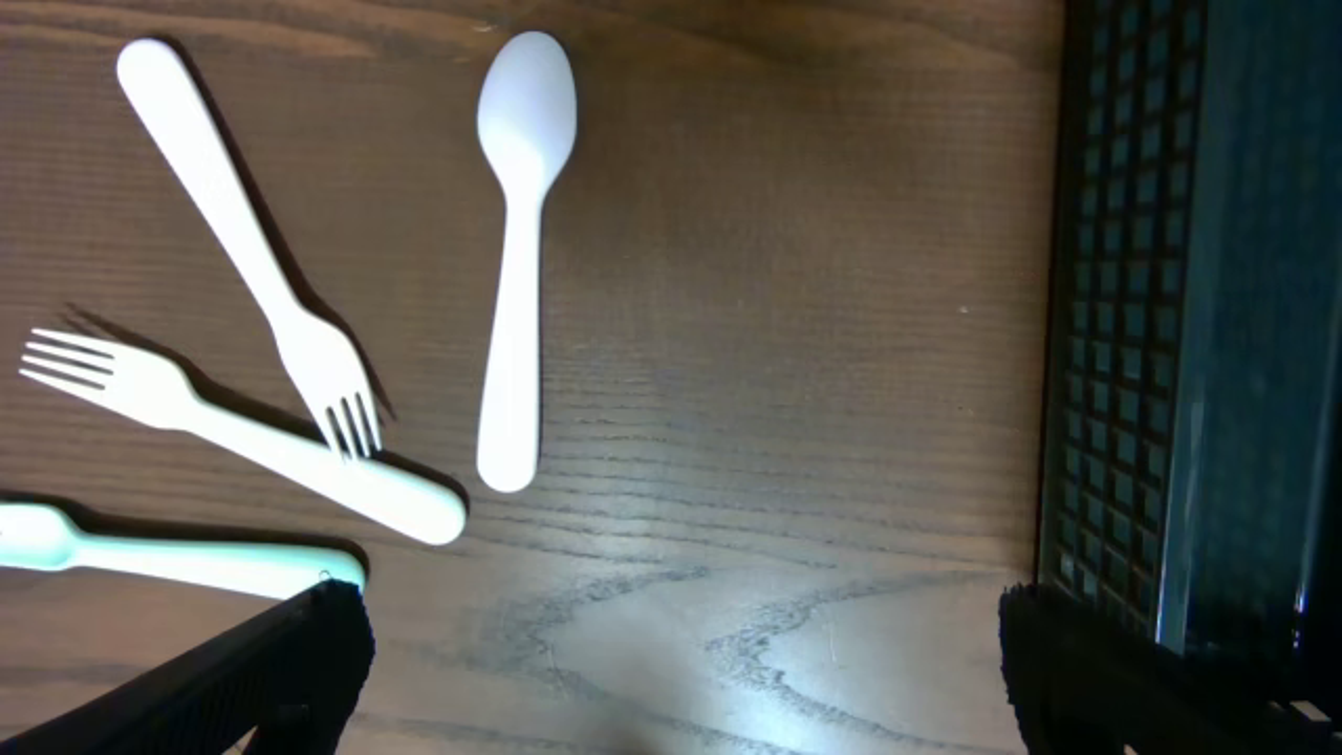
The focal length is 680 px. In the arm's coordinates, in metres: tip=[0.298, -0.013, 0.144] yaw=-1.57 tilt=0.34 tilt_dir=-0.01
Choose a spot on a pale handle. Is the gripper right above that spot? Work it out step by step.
Pale handle: at (164, 97)
Spot straight below the gripper: (671, 423)
Gap right in the image ≈ -0.174 m
Gap up in the image ≈ 0.112 m
Image right, in the arm's axes = (cos(yaw), sin(yaw)) = (cos(-1.57), sin(-1.57)) = (0.001, -1.000)
Image up, in the arm's axes = (-sin(yaw), cos(yaw)) = (1.000, 0.001)
Move = gap right * image right + gap up * image up = -0.174 * (0.001, -1.000) + 0.112 * (1.000, 0.001) = (0.112, 0.174) m
Target = tip + move = (0.298, -0.013) + (0.112, 0.174) = (0.410, 0.161) m
Length of the move = sqrt(0.112^2 + 0.174^2) = 0.207 m
Lined up (within 0.02 m)? 0.207 >= 0.02, so no
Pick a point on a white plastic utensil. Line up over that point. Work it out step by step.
White plastic utensil: at (319, 355)
Spot straight below the gripper: (671, 423)
Gap right in the image ≈ -0.126 m
Gap up in the image ≈ 0.025 m
Image right, in the arm's axes = (cos(yaw), sin(yaw)) = (cos(-1.57), sin(-1.57)) = (0.001, -1.000)
Image up, in the arm's axes = (-sin(yaw), cos(yaw)) = (1.000, 0.001)
Move = gap right * image right + gap up * image up = -0.126 * (0.001, -1.000) + 0.025 * (1.000, 0.001) = (0.025, 0.126) m
Target = tip + move = (0.298, -0.013) + (0.025, 0.126) = (0.323, 0.113) m
Length of the move = sqrt(0.025^2 + 0.126^2) = 0.128 m
Lined up before moving (within 0.02 m)? 0.128 >= 0.02, so no
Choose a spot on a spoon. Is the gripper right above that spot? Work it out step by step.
Spoon: at (273, 569)
Spot straight below the gripper: (671, 423)
Gap right in the image ≈ -0.149 m
Gap up in the image ≈ -0.056 m
Image right, in the arm's axes = (cos(yaw), sin(yaw)) = (cos(-1.57), sin(-1.57)) = (0.001, -1.000)
Image up, in the arm's axes = (-sin(yaw), cos(yaw)) = (1.000, 0.001)
Move = gap right * image right + gap up * image up = -0.149 * (0.001, -1.000) + (-0.056) * (1.000, 0.001) = (-0.056, 0.149) m
Target = tip + move = (0.298, -0.013) + (-0.056, 0.149) = (0.242, 0.136) m
Length of the move = sqrt((-0.056)^2 + 0.149^2) = 0.159 m
Lined up (within 0.02 m)? 0.159 >= 0.02, so no
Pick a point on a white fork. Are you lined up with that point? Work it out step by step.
White fork: at (122, 378)
Spot straight below the gripper: (671, 423)
Gap right in the image ≈ -0.200 m
Gap up in the image ≈ 0.015 m
Image right, in the arm's axes = (cos(yaw), sin(yaw)) = (cos(-1.57), sin(-1.57)) = (0.001, -1.000)
Image up, in the arm's axes = (-sin(yaw), cos(yaw)) = (1.000, 0.001)
Move = gap right * image right + gap up * image up = -0.200 * (0.001, -1.000) + 0.015 * (1.000, 0.001) = (0.015, 0.200) m
Target = tip + move = (0.298, -0.013) + (0.015, 0.200) = (0.313, 0.187) m
Length of the move = sqrt(0.015^2 + 0.200^2) = 0.201 m
Lined up (within 0.02 m)? 0.201 >= 0.02, so no
